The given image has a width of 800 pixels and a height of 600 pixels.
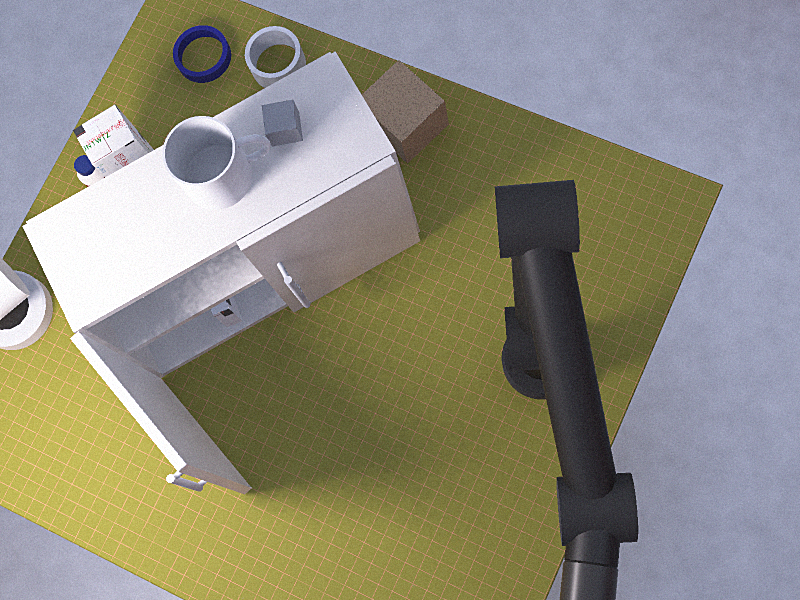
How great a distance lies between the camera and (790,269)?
2.57 m

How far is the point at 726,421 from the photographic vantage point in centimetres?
250.0

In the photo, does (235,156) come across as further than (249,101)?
No

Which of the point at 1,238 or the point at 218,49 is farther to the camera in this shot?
the point at 1,238

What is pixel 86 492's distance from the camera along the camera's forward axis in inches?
67.47

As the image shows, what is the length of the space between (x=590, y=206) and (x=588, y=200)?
1.0cm

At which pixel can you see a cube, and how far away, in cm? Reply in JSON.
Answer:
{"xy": [282, 123], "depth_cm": 141.9}

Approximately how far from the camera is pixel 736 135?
2664mm

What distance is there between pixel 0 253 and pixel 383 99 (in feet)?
4.80

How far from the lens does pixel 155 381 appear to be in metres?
1.67

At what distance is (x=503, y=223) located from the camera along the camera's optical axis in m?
1.33

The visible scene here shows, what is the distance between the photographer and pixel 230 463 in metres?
1.69

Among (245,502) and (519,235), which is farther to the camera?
(245,502)

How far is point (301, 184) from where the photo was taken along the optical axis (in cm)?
144.0

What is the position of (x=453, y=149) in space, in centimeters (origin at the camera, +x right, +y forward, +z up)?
(8.5, 178.7, 24.0)

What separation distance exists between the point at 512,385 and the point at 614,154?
403 millimetres

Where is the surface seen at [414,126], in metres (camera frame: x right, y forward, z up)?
(0.022, 1.707, 0.264)

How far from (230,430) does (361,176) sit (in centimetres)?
49.9
